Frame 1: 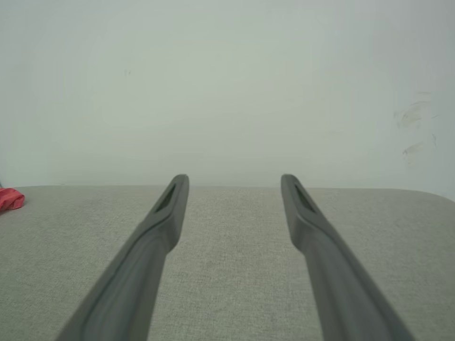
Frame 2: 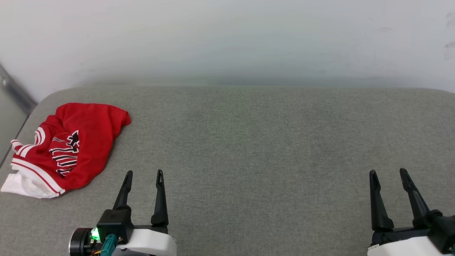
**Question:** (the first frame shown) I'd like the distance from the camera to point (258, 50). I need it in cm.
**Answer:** 55.7 centimetres from the camera.

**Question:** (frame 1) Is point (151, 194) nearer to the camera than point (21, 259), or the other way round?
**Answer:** Point (21, 259) is in front.

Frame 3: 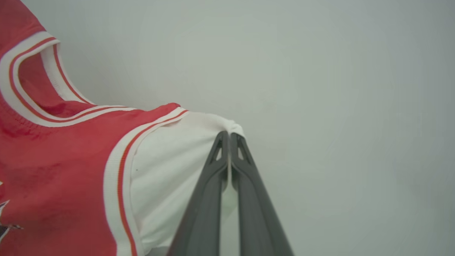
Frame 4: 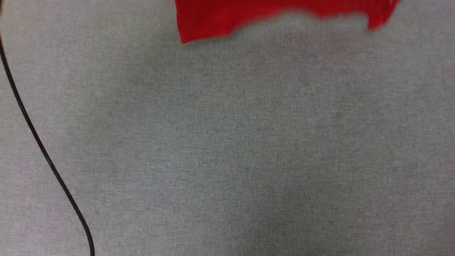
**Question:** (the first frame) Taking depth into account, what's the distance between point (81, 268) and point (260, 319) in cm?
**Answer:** I get 23.1 centimetres.

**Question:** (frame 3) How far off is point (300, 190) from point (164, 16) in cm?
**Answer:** My estimate is 43.6 centimetres.

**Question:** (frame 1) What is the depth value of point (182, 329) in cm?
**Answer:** Roughly 21.9 centimetres from the viewpoint.

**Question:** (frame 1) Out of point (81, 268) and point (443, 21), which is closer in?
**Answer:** Should be point (81, 268).

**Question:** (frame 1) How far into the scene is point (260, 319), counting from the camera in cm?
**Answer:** That's 22.4 centimetres.

